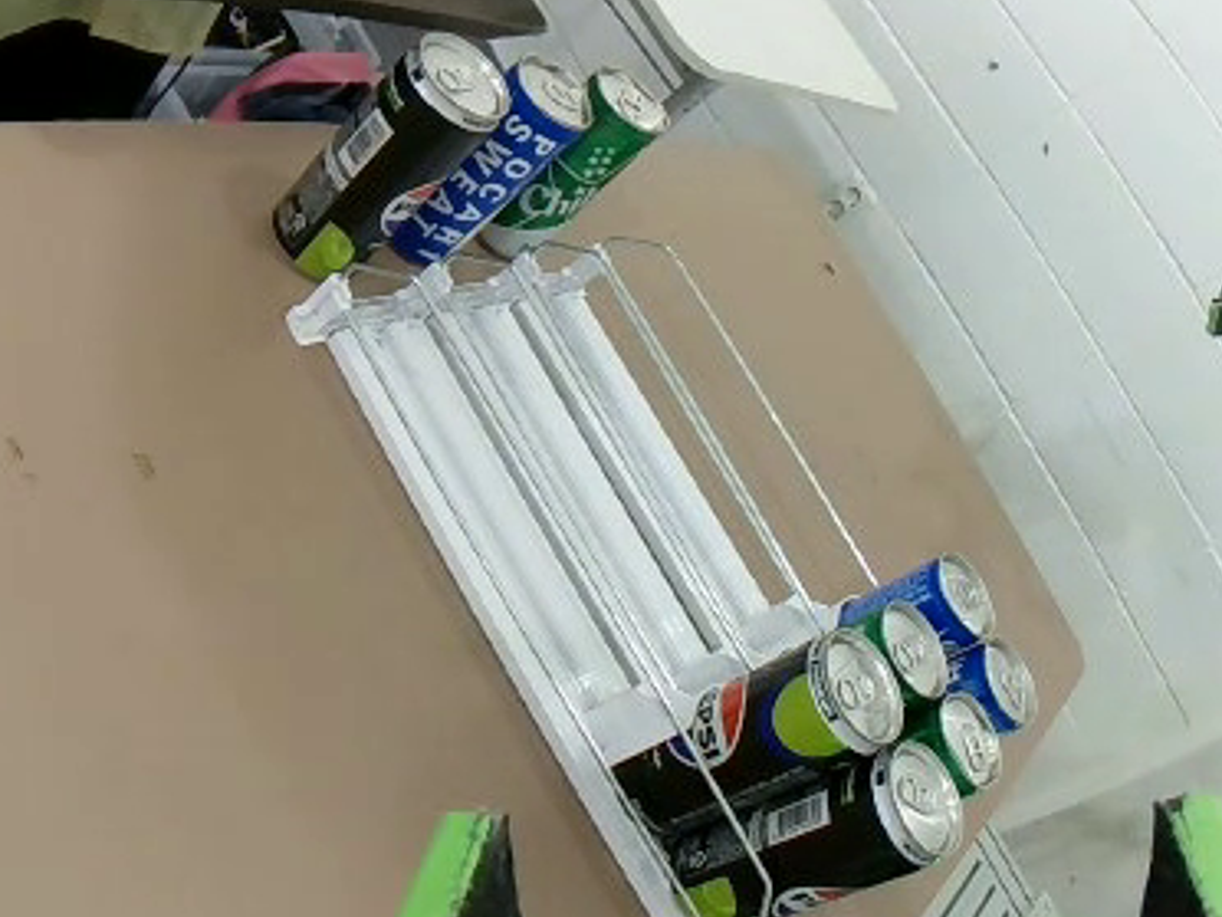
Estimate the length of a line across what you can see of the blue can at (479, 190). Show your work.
True size ≈ 12.9 cm
Endpoints: (424, 265), (567, 72)
Size in pixels = √((567 - 424)² + (265 - 72)²) = 240 px
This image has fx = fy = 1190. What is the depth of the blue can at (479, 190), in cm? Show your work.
Distance from the camera = focal length × true size / size in pixels = 1190 × 12.9 / 240 = 64.0 cm
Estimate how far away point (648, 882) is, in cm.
54.7
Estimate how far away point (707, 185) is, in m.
0.988
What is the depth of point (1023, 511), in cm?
205.5
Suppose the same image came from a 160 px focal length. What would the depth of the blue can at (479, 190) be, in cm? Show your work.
Distance from the camera = focal length × true size / size in pixels = 160 × 12.9 / 240 = 8.6 cm
